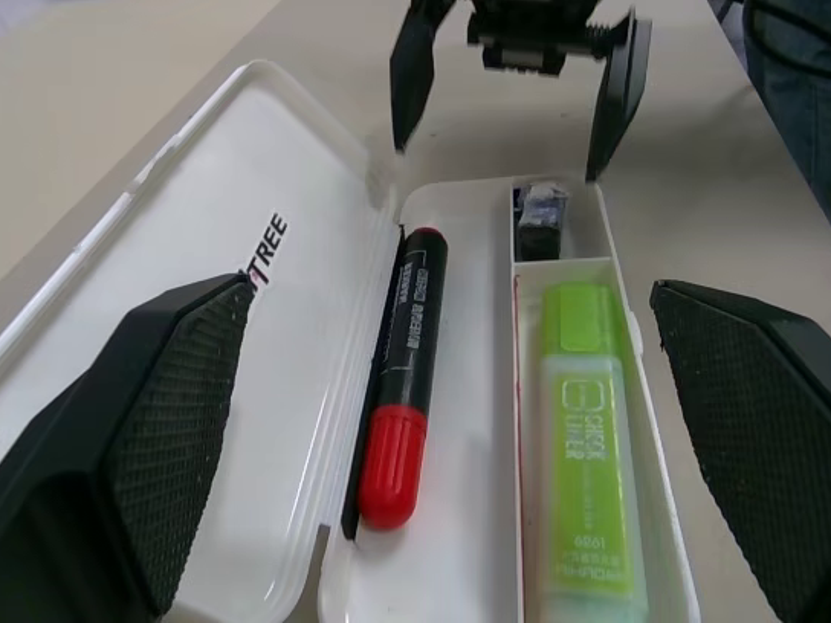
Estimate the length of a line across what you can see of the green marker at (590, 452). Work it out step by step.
Physical span ~ 2.6 cm
Edges: (542, 455), (629, 451)
Apparent span = sqrt((629 - 542)**2 + (455 - 451)**2) = 87 px
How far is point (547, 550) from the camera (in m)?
0.16
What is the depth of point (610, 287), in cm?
23.2
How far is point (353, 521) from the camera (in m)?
0.18
